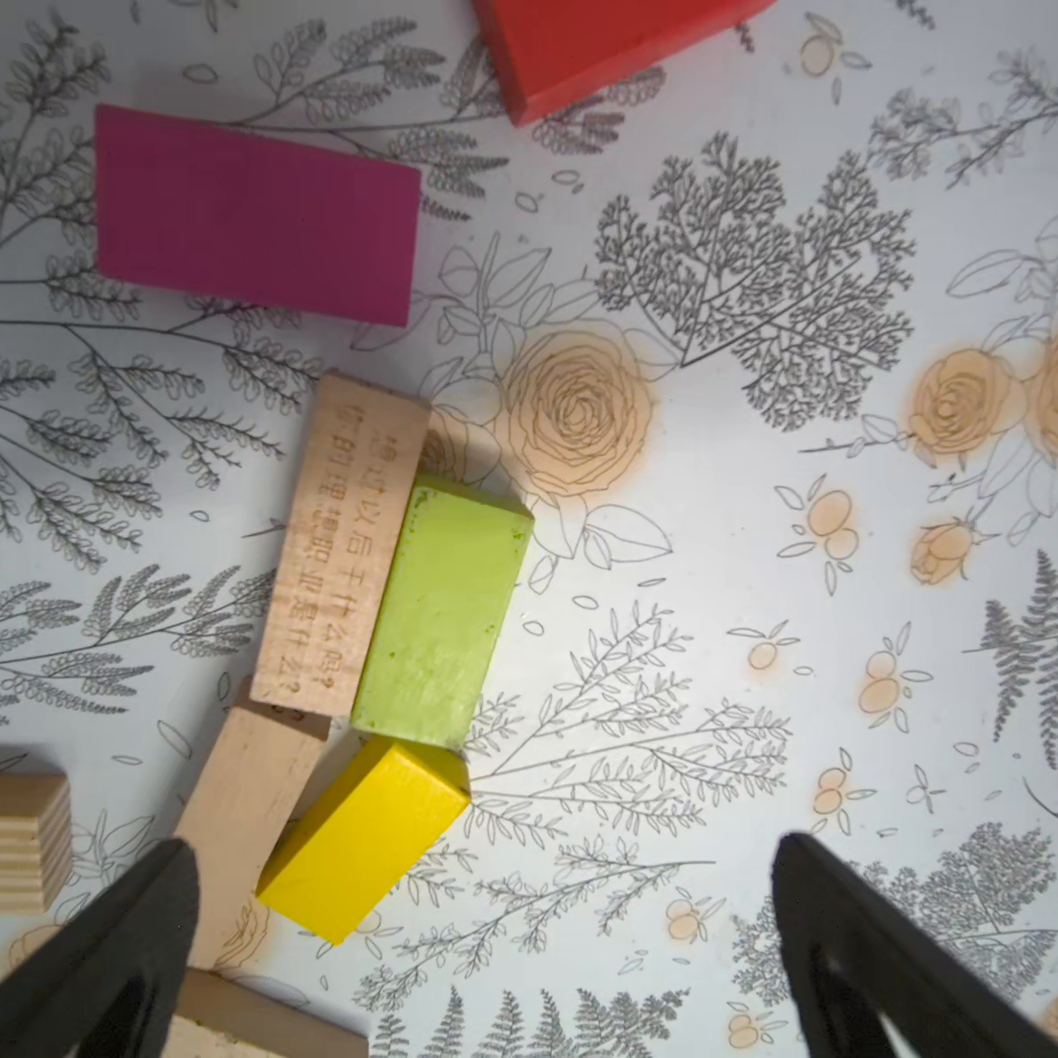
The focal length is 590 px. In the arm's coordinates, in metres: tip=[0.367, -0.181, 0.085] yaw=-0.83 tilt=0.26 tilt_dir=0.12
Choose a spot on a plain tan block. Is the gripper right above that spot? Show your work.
Plain tan block: at (250, 805)
Going straight down, the gripper lands at: (444, 684)
Offset right in the image ~ -0.050 m
Offset up in the image ~ -0.029 m
Image right, in the arm's axes = (cos(yaw), sin(yaw)) = (cos(-0.83), sin(-0.83)) = (0.675, -0.738)
Image up, in the arm's axes = (-sin(yaw), cos(yaw)) = (0.738, 0.675)
Move = offset right * image right + offset up * image up = -0.050 * (0.675, -0.738) + (-0.029) * (0.738, 0.675) = (-0.055, 0.017) m
Target = tip + move = (0.367, -0.181) + (-0.055, 0.017) = (0.312, -0.164) m
Distance to move = sqrt((-0.055)**2 + 0.017**2) = 0.058 m
Lined up (within 0.02 m)? 0.058 >= 0.02, so no
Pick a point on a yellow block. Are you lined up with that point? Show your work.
Yellow block: at (365, 840)
Going straight down, the gripper lands at: (444, 684)
Offset right in the image ~ -0.021 m
Offset up in the image ~ -0.043 m
Image right, in the arm's axes = (cos(yaw), sin(yaw)) = (cos(-0.83), sin(-0.83)) = (0.675, -0.738)
Image up, in the arm's axes = (-sin(yaw), cos(yaw)) = (0.738, 0.675)
Move = offset right * image right + offset up * image up = -0.021 * (0.675, -0.738) + (-0.043) * (0.738, 0.675) = (-0.046, -0.014) m
Target = tip + move = (0.367, -0.181) + (-0.046, -0.014) = (0.321, -0.195) m
Distance to move = sqrt((-0.046)**2 + (-0.014)**2) = 0.048 m
Lined up (within 0.02 m)? 0.048 >= 0.02, so no
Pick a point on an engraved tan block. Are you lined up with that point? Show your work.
Engraved tan block: at (330, 550)
Going straight down, the gripper lands at: (444, 684)
Offset right in the image ~ -0.025 m
Offset up in the image ~ 0.034 m
Image right, in the arm's axes = (cos(yaw), sin(yaw)) = (cos(-0.83), sin(-0.83)) = (0.675, -0.738)
Image up, in the arm's axes = (-sin(yaw), cos(yaw)) = (0.738, 0.675)
Move = offset right * image right + offset up * image up = -0.025 * (0.675, -0.738) + 0.034 * (0.738, 0.675) = (0.008, 0.041) m
Target = tip + move = (0.367, -0.181) + (0.008, 0.041) = (0.375, -0.140) m
Distance to move = sqrt(0.008**2 + 0.041**2) = 0.042 m
Lined up (within 0.02 m)? 0.042 >= 0.02, so no
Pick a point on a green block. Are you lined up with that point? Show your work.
Green block: at (443, 607)
Going straight down, the gripper lands at: (444, 684)
Offset right in the image ~ 0.000 m
Offset up in the image ~ 0.019 m
Image right, in the arm's axes = (cos(yaw), sin(yaw)) = (cos(-0.83), sin(-0.83)) = (0.675, -0.738)
Image up, in the arm's axes = (-sin(yaw), cos(yaw)) = (0.738, 0.675)
Move = offset right * image right + offset up * image up = 0.000 * (0.675, -0.738) + 0.019 * (0.738, 0.675) = (0.014, 0.013) m
Target = tip + move = (0.367, -0.181) + (0.014, 0.013) = (0.381, -0.168) m
Distance to move = sqrt(0.014**2 + 0.013**2) = 0.019 m
Lined up (within 0.02 m)? 0.019 < 0.02, so yes
